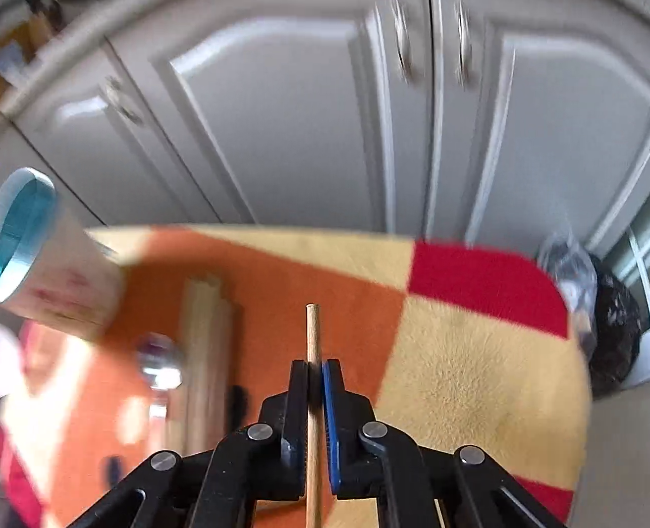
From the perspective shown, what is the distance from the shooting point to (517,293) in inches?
7.50

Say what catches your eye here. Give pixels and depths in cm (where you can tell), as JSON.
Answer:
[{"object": "black bag", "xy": [613, 317]}, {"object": "single wooden chopstick", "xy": [313, 332]}, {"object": "metal spoon", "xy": [159, 362], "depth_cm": 19.4}]

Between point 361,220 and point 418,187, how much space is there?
142 millimetres

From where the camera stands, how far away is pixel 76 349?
0.765 ft

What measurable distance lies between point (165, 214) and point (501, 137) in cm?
72.7

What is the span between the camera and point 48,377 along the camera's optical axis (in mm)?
221

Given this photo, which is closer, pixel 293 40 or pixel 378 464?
pixel 378 464

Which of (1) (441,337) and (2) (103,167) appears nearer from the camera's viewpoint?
(1) (441,337)

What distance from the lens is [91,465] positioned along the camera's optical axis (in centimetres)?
16.6

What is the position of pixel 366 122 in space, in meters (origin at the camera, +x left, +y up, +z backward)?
(-0.060, 0.201, -0.407)

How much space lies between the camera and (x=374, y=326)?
198mm

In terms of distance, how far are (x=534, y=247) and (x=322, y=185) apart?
0.445 metres

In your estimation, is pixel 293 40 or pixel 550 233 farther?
pixel 550 233

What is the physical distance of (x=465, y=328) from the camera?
0.609 ft

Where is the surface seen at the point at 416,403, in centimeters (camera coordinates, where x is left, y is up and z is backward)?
(-5.6, -8.2, -16.7)

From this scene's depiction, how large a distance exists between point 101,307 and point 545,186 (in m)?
0.623

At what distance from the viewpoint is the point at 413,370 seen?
7.01 inches

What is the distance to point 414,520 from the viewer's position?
0.141ft
